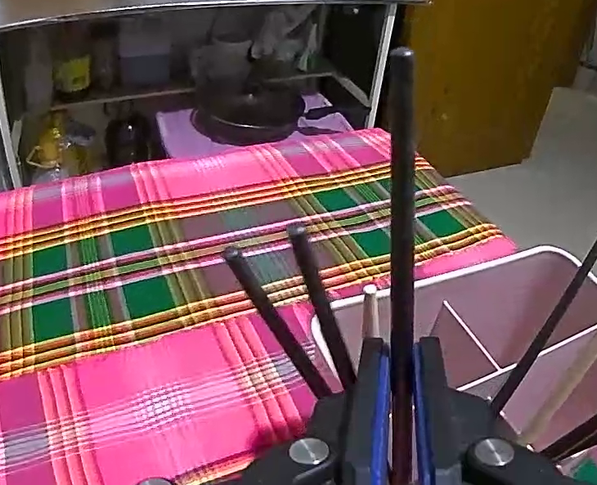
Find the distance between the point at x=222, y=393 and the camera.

~32.4 centimeters

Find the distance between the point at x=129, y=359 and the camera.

~33.8 centimeters

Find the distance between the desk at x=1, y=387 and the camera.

~30.6 centimeters

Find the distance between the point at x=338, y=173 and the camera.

~55.2 centimeters

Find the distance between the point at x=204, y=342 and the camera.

~35.6 centimeters

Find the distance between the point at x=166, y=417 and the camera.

~30.7 centimeters

